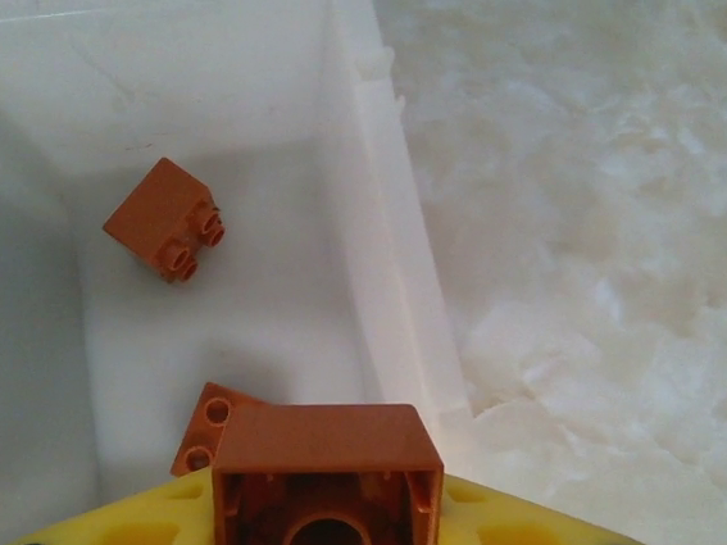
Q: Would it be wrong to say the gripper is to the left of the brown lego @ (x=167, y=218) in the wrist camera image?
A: Yes
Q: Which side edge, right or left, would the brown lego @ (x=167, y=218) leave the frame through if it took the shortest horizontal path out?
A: Left
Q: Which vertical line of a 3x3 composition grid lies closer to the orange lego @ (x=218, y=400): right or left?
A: Left
